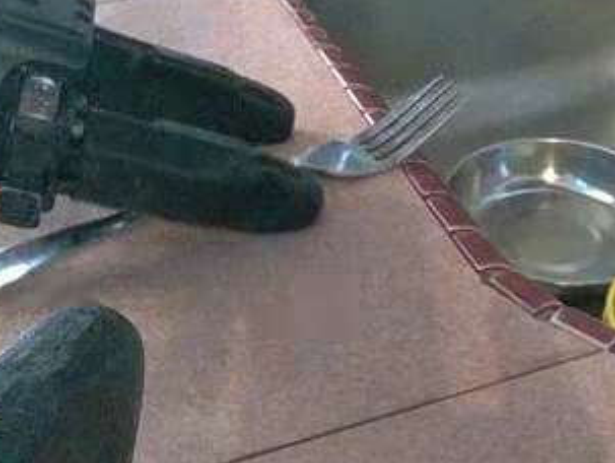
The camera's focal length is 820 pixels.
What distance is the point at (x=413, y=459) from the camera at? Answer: I'd estimate 7.3 in.
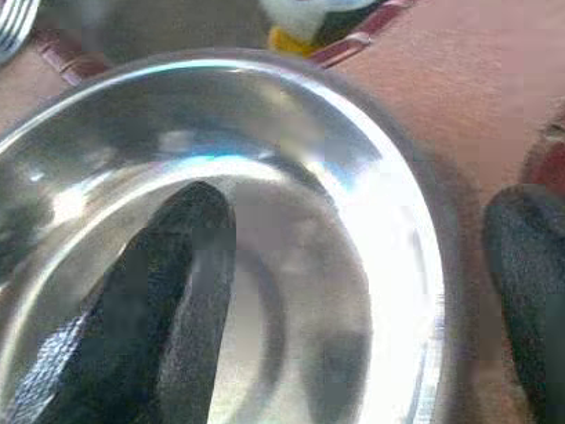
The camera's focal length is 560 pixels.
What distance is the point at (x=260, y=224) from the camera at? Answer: I'd estimate 6.1 in.
